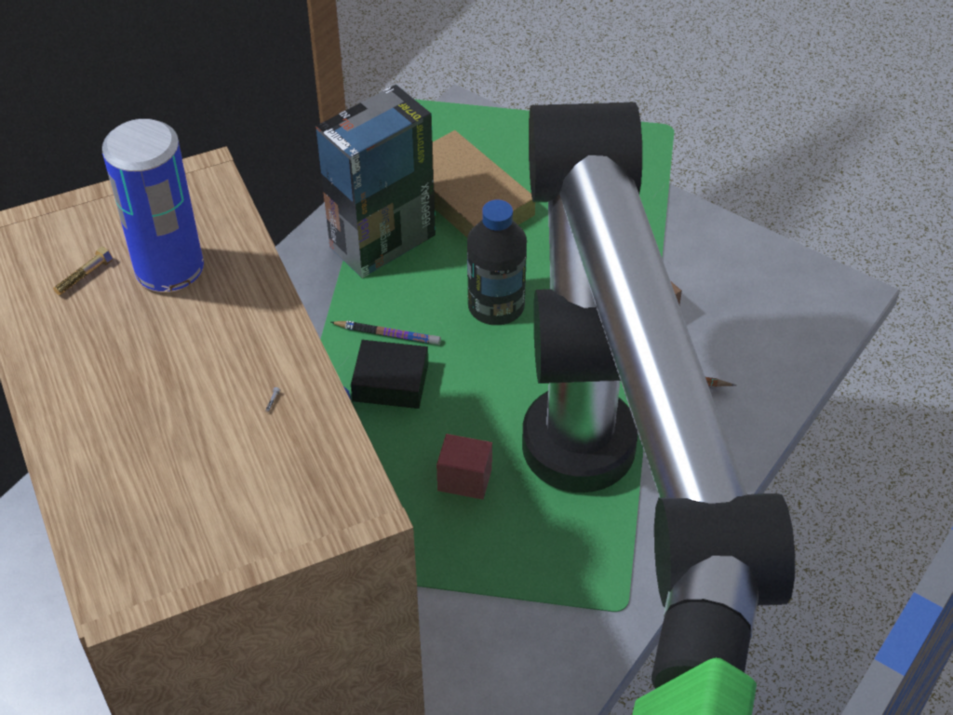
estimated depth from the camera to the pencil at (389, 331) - 1.53 m
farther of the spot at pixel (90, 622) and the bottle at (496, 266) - the bottle at (496, 266)
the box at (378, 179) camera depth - 1.50 m
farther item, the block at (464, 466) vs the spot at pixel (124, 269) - the block at (464, 466)
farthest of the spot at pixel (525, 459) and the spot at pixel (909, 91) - the spot at pixel (909, 91)
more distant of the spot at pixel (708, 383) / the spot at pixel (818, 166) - the spot at pixel (818, 166)
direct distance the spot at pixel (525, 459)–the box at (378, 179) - 0.32 m
